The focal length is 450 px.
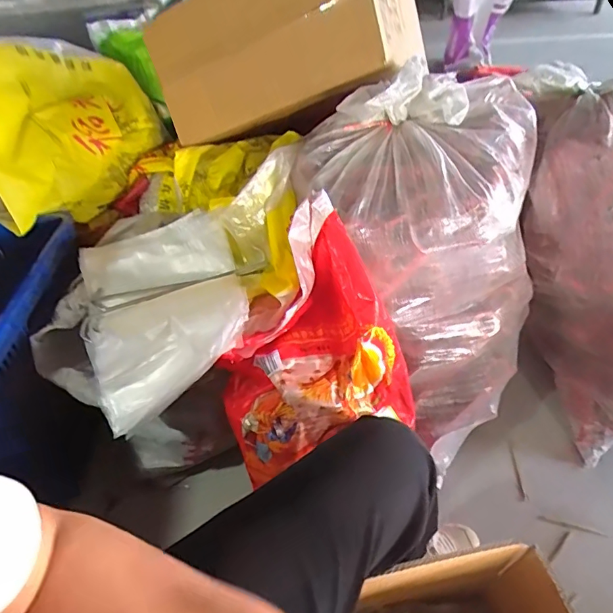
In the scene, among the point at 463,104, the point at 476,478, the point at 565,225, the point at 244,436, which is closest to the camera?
the point at 244,436

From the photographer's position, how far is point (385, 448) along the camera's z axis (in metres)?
0.45

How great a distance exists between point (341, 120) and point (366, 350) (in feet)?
1.33

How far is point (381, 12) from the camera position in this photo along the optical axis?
0.77 metres

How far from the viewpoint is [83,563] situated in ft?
1.01

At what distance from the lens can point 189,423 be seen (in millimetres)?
813

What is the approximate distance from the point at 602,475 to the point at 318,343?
0.69 m

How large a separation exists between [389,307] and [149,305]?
42.9cm

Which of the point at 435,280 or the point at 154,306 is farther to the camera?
the point at 154,306

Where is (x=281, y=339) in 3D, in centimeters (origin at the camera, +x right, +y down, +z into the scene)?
(-3.9, 5.2, 70.4)

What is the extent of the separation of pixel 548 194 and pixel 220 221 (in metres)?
0.61

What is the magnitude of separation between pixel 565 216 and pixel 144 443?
899 mm

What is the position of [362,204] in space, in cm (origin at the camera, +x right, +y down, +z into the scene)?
(8.7, -16.0, 70.5)

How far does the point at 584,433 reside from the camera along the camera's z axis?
0.94 m

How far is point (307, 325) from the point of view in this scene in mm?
747

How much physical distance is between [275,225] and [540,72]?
57.4 centimetres

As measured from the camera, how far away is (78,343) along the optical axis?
2.693 feet

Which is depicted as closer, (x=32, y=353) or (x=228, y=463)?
(x=32, y=353)

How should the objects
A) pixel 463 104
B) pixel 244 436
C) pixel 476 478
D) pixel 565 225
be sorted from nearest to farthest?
pixel 244 436 < pixel 463 104 < pixel 565 225 < pixel 476 478

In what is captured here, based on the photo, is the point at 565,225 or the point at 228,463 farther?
the point at 228,463

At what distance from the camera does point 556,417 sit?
1024mm

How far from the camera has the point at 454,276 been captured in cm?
72.9

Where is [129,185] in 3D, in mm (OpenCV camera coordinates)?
(-416, -283, 1054)
